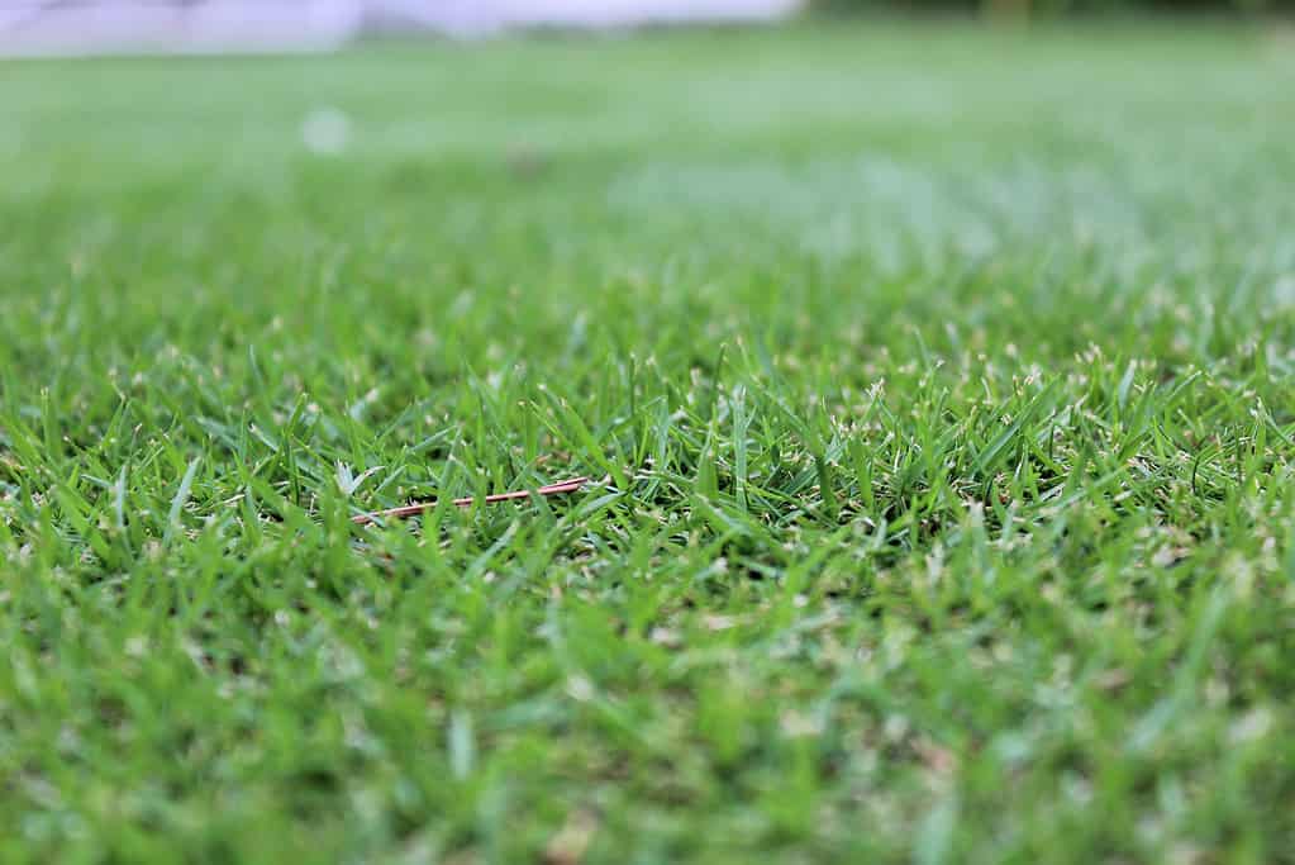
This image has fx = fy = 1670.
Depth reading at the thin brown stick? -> Approx. 51.6 centimeters.
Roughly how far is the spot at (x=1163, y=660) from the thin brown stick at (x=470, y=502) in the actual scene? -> Approx. 21.0 centimeters.
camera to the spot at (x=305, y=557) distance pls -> Approx. 48.3 centimeters.
